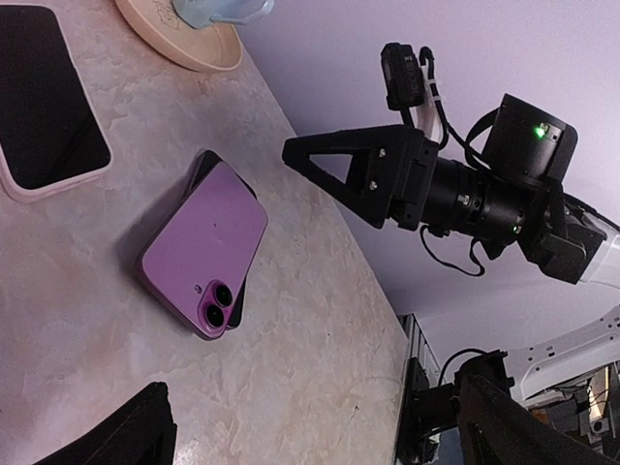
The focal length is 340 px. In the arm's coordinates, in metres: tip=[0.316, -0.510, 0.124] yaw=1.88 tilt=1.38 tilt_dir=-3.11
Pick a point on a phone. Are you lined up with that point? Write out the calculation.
Phone: at (54, 149)
Where the gripper would land if lowered vertically: (134, 424)
Offset right in the image ≈ -0.107 m
Offset up in the image ≈ 0.109 m
Image right, in the arm's axes = (cos(yaw), sin(yaw)) = (cos(1.88), sin(1.88)) = (-0.304, 0.953)
Image up, in the arm's axes = (-sin(yaw), cos(yaw)) = (-0.953, -0.304)
Move = offset right · image right + offset up · image up = -0.107 · (-0.304, 0.953) + 0.109 · (-0.953, -0.304) = (-0.071, -0.135) m
New position = tip + move = (0.316, -0.510) + (-0.071, -0.135) = (0.245, -0.645) m
Distance to move = √((-0.071)² + (-0.135)²) = 0.153 m
Lined up (within 0.02 m)? 0.153 ≥ 0.02, so no
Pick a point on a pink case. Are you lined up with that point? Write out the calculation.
Pink case: at (205, 247)
Where the gripper would land if lowered vertically: (134, 424)
Offset right in the image ≈ 0.008 m
Offset up in the image ≈ 0.118 m
Image right, in the arm's axes = (cos(yaw), sin(yaw)) = (cos(1.88), sin(1.88)) = (-0.304, 0.953)
Image up, in the arm's axes = (-sin(yaw), cos(yaw)) = (-0.953, -0.304)
Move = offset right · image right + offset up · image up = 0.008 · (-0.304, 0.953) + 0.118 · (-0.953, -0.304) = (-0.115, -0.028) m
New position = tip + move = (0.316, -0.510) + (-0.115, -0.028) = (0.201, -0.538) m
Distance to move = √((-0.115)² + (-0.028)²) = 0.118 m
Lined up (within 0.02 m)? 0.118 ≥ 0.02, so no
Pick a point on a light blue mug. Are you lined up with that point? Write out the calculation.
Light blue mug: at (201, 14)
Where the gripper would land if lowered vertically: (134, 424)
Offset right in the image ≈ -0.112 m, ignoring height (the point only appears right of the landing spot because of the viewpoint)
Offset up in the image ≈ 0.376 m
Image right, in the arm's axes = (cos(yaw), sin(yaw)) = (cos(1.88), sin(1.88)) = (-0.304, 0.953)
Image up, in the arm's axes = (-sin(yaw), cos(yaw)) = (-0.953, -0.304)
Move = offset right · image right + offset up · image up = -0.112 · (-0.304, 0.953) + 0.376 · (-0.953, -0.304) = (-0.324, -0.221) m
New position = tip + move = (0.316, -0.510) + (-0.324, -0.221) = (-0.008, -0.731) m
Distance to move = √((-0.324)² + (-0.221)²) = 0.392 m
Lined up (within 0.02 m)? 0.392 ≥ 0.02, so no
